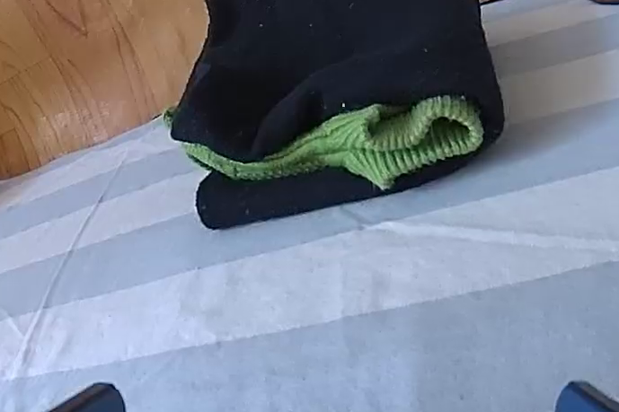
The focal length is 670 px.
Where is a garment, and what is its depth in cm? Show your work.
Position in the image: (399, 52)
Edges: (169, 118), (488, 50)
Span in pixels = sqrt((488 - 169)**2 + (118 - 50)**2) = 326 px
Physical span ~ 17.0 cm
Distance from the camera = focal length * physical span / span in pixels = 670 * 17.0 / 326 = 34.9 cm
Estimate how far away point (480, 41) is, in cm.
33.1
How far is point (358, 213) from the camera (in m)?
0.34
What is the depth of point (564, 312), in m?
0.23
